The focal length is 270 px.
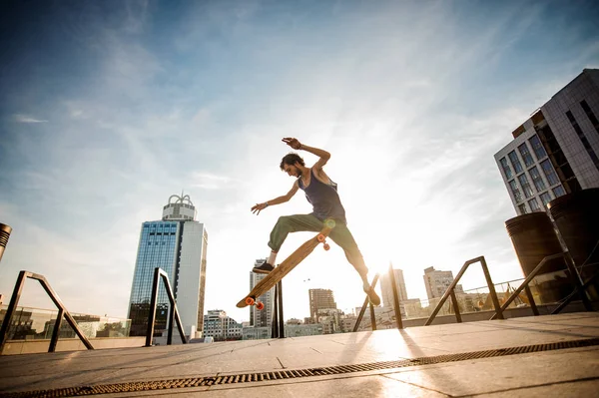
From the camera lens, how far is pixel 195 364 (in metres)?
2.31

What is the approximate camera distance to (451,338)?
2.76 metres

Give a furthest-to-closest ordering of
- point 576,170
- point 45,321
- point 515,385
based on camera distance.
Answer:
point 576,170 > point 45,321 > point 515,385

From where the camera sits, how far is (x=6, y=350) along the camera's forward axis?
32.5 feet

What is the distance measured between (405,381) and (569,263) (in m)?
7.92

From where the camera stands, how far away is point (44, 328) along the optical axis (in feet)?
37.1

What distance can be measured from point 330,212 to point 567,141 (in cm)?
4642

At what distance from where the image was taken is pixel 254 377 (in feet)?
5.35

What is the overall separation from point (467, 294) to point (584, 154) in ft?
118

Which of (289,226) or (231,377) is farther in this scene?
(289,226)

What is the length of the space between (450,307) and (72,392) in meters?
15.2

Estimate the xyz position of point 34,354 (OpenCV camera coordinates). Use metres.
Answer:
(-4.32, 2.54, 4.39)

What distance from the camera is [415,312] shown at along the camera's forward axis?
14.8m

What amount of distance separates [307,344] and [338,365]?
1.86m

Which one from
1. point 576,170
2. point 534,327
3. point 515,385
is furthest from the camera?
point 576,170

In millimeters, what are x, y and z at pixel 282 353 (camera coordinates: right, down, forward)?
(-172, 1528, 2660)

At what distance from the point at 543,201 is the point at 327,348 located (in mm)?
55665

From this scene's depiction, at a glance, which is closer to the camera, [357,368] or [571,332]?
[357,368]

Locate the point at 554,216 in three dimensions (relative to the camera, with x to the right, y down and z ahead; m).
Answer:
(8.55, 0.60, 9.03)

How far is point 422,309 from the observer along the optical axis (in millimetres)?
14398

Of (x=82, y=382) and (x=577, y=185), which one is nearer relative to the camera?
(x=82, y=382)

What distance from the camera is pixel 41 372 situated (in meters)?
2.22

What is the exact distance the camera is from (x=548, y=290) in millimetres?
9336
